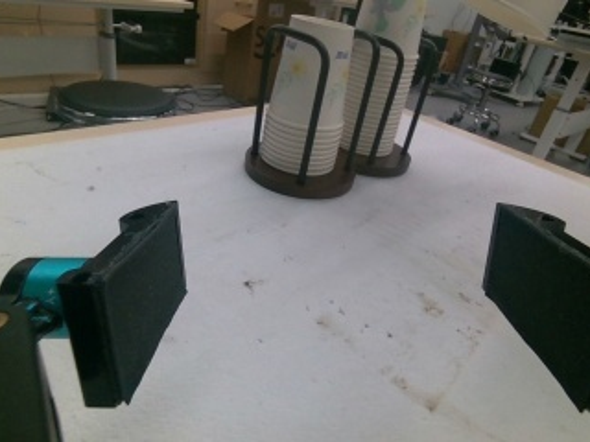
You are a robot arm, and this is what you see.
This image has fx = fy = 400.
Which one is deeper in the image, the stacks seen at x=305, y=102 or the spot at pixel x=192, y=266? The stacks seen at x=305, y=102.
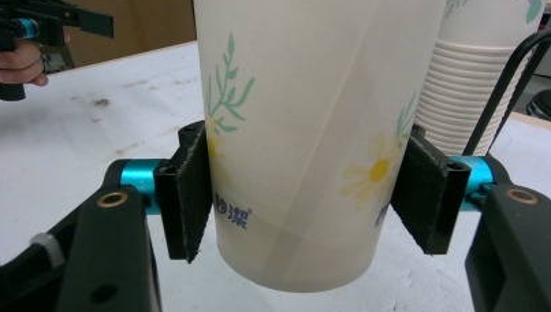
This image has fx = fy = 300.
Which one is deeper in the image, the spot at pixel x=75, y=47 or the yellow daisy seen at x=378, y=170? The spot at pixel x=75, y=47.
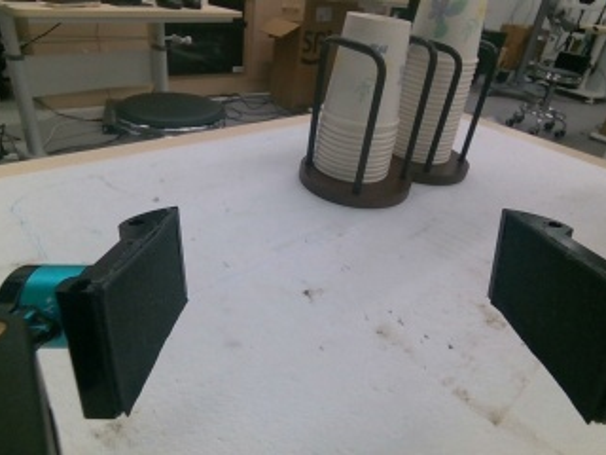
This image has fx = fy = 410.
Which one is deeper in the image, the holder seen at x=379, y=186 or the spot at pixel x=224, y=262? The holder seen at x=379, y=186.
